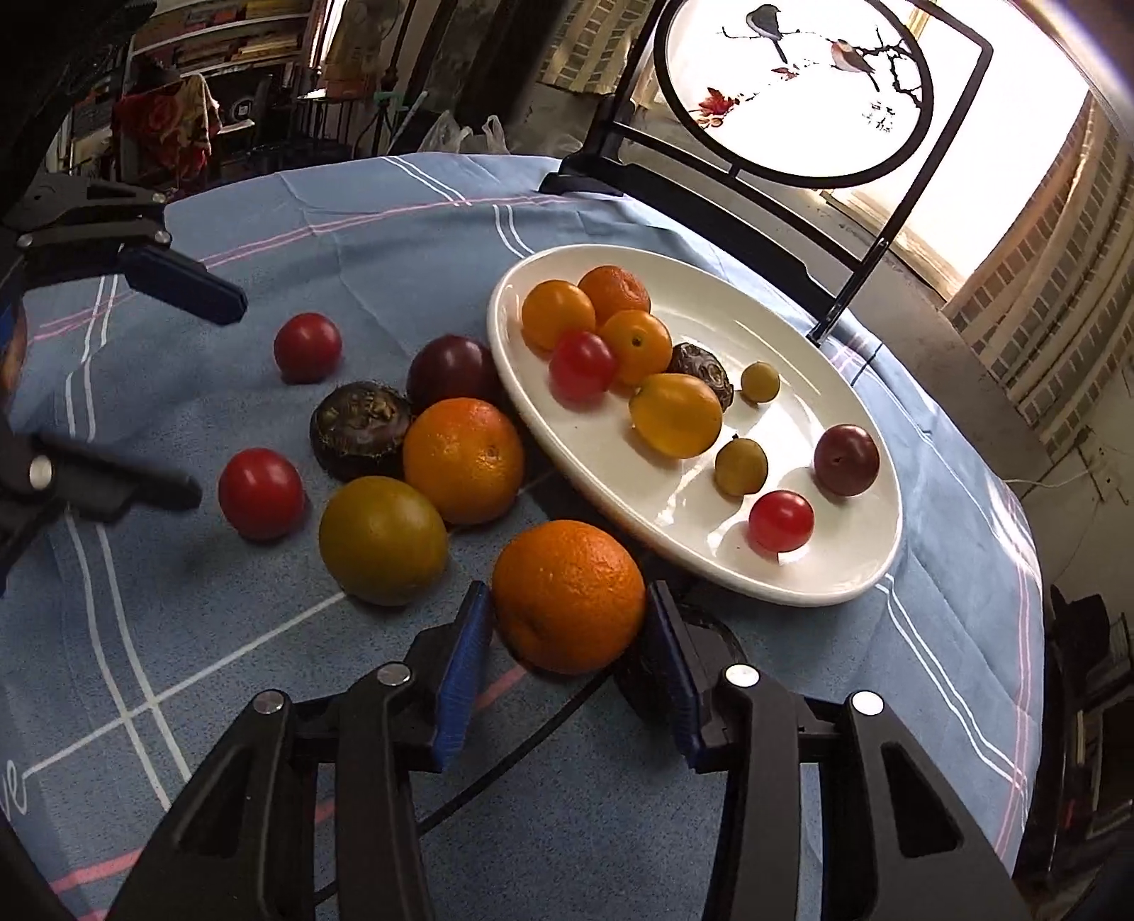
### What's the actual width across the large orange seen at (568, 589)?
approx. 4.1cm

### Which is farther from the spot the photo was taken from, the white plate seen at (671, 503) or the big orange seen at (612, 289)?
the big orange

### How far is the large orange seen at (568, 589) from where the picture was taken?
approx. 10.7cm

